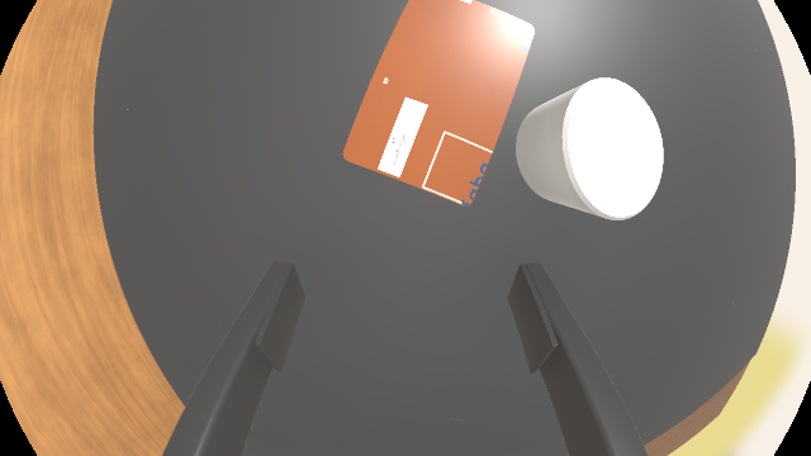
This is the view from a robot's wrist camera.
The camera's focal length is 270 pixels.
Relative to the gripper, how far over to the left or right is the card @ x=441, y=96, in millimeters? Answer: Just about 13 mm to the right.
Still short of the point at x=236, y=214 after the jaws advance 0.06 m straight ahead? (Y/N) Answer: N
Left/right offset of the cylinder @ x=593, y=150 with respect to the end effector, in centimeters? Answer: It comes to 4.9 cm to the right.
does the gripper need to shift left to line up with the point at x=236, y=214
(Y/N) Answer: Y
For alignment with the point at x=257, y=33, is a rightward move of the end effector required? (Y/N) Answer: N
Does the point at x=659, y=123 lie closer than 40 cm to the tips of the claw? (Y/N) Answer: Y
